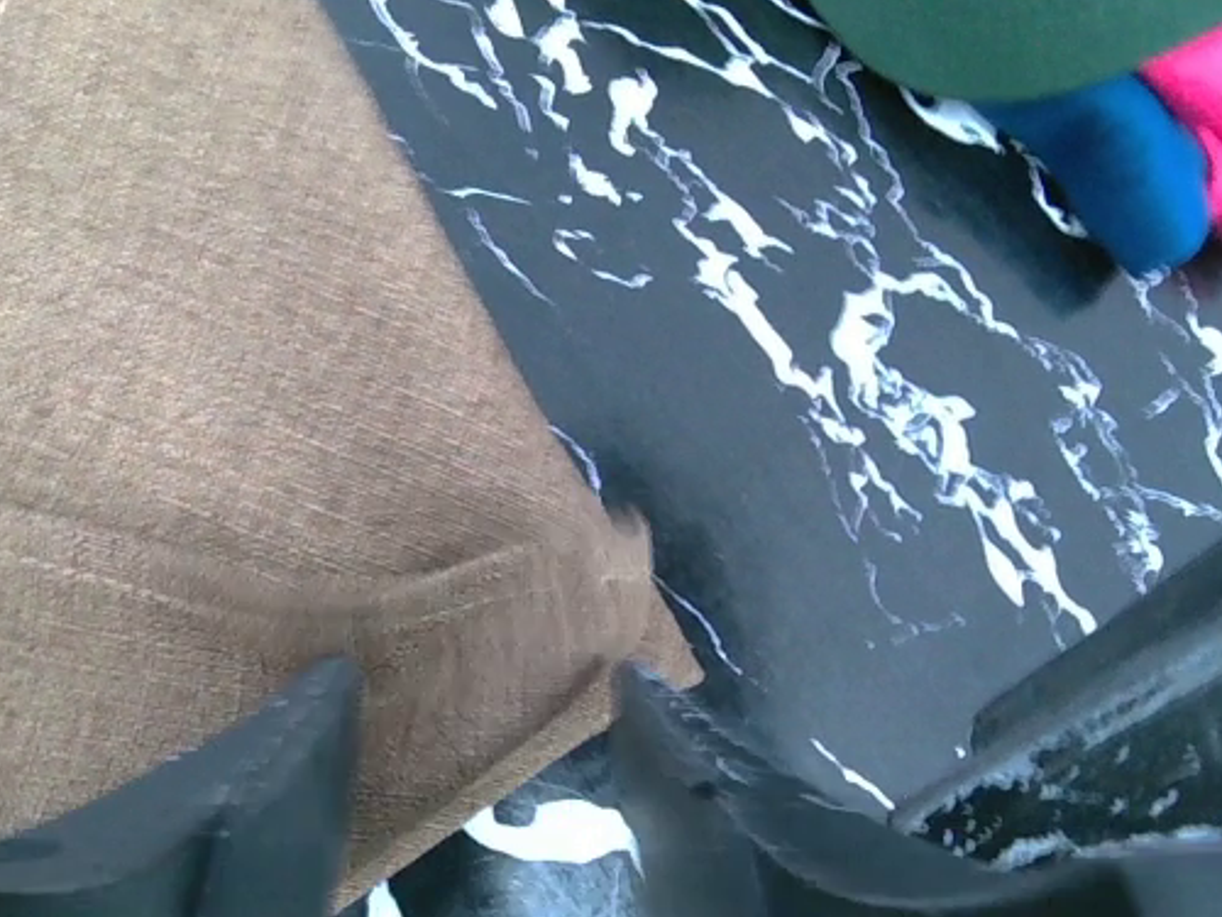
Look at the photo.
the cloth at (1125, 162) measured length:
5.4 cm
